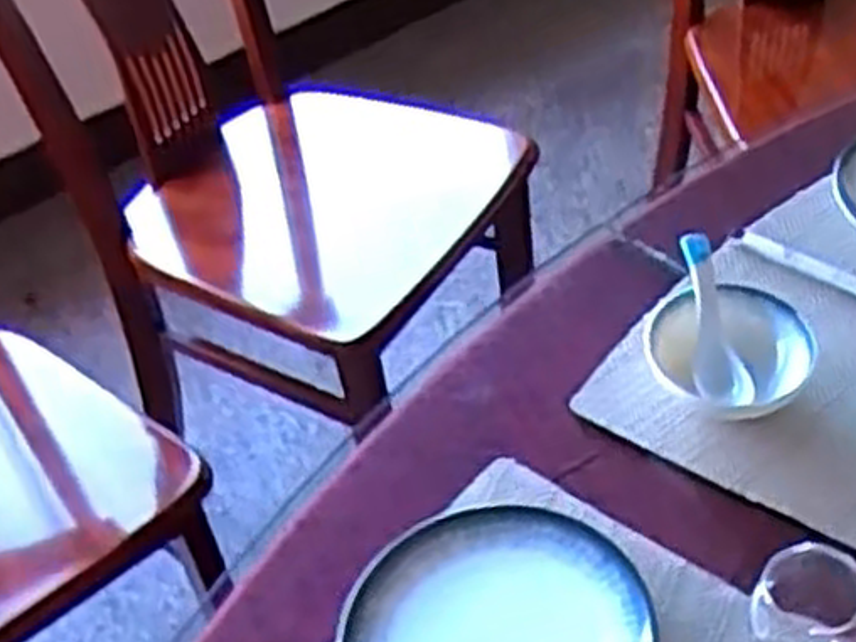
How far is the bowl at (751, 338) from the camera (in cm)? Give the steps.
Edge pixels: (642, 348), (816, 348)
Actual size ~ 12.1 cm
Size in pixels = 816 - 642 = 174 px
Focal length ~ 1210 px
Distance = focal length * actual size / size in pixels = 1210 * 12.1 / 174 = 84.1 cm
